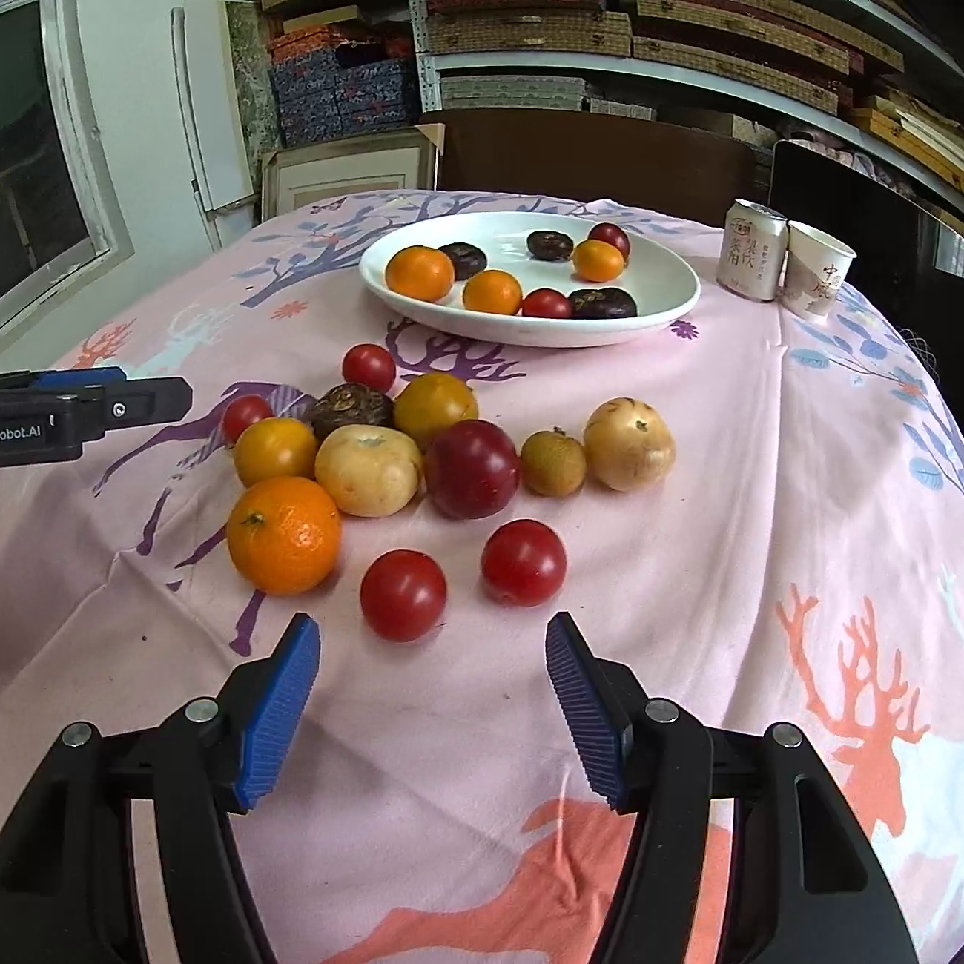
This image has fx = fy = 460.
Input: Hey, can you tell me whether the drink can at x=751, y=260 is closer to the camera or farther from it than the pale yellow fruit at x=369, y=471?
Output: Farther.
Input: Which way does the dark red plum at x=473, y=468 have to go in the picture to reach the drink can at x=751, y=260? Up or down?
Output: Up.
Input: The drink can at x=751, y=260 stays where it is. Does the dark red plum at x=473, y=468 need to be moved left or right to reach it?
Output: Right.
